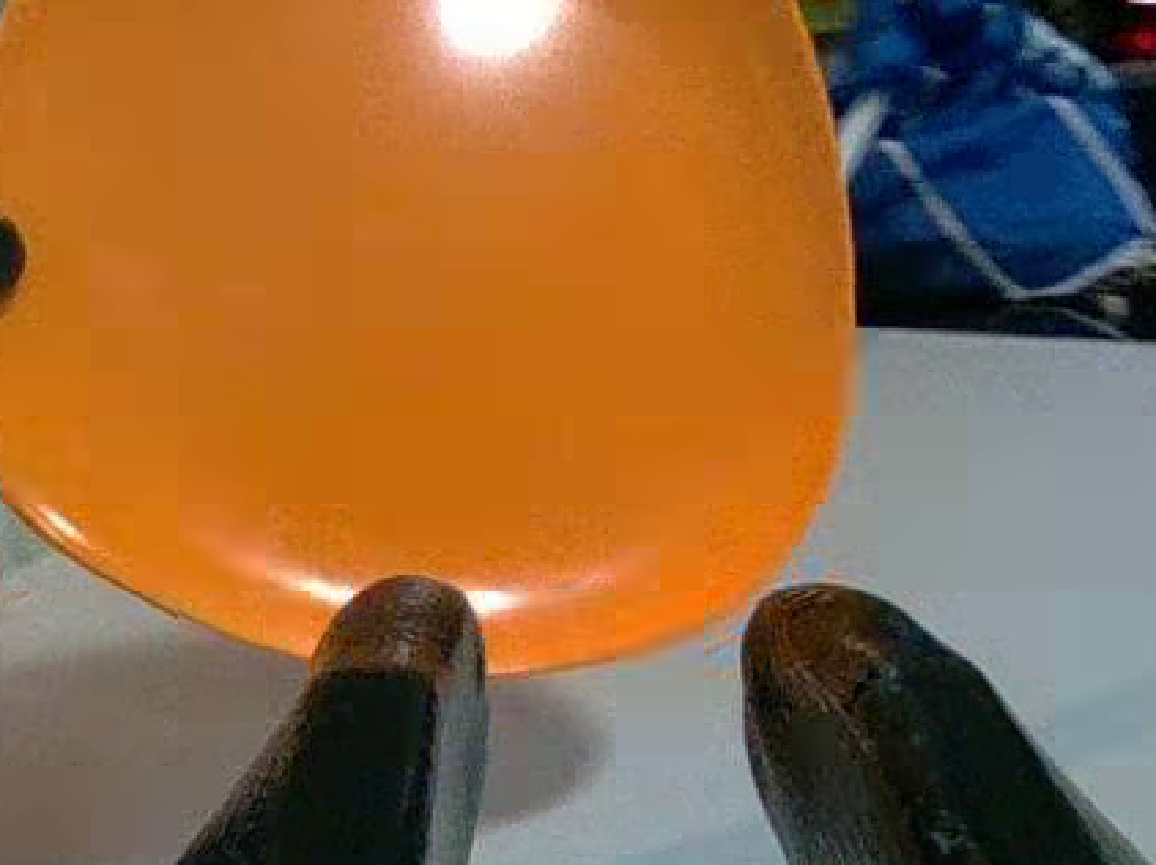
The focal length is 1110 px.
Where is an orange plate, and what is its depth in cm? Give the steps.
Position in the image: (428, 203)
Edges: (23, 280), (847, 280)
Apparent size = 847 − 23 = 824 px
Real size ≈ 19.8 cm
Distance = focal length × real size ÷ apparent size = 1110 × 19.8 ÷ 824 = 26.7 cm
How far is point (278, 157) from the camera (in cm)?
26.2
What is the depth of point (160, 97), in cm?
26.0
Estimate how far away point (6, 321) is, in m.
0.256
